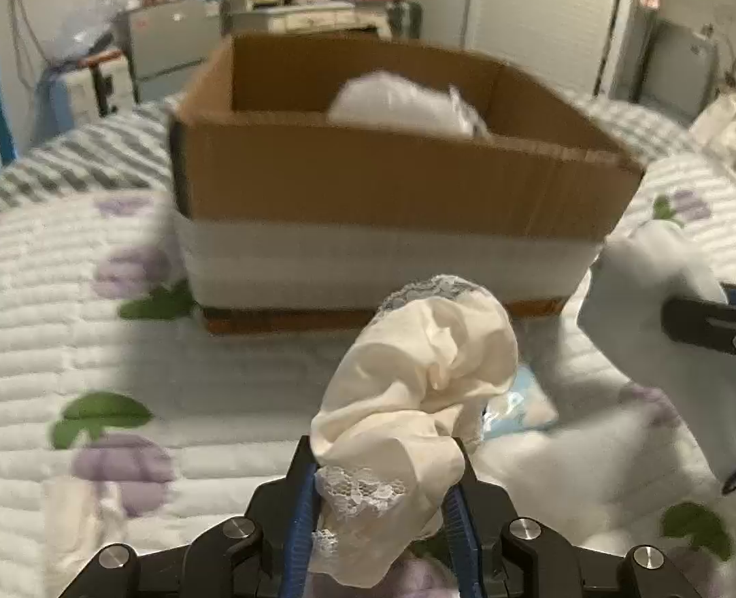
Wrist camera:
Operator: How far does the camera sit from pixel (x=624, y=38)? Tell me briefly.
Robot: About 1484 mm.
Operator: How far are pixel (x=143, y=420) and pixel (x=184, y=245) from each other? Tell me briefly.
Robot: Around 77 mm.
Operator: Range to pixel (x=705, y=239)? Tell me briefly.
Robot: Maybe 268 mm.
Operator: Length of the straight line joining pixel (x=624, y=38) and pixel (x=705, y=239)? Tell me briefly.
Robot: About 1997 mm apart.
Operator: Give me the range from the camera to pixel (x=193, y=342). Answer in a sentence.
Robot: That's 192 mm.
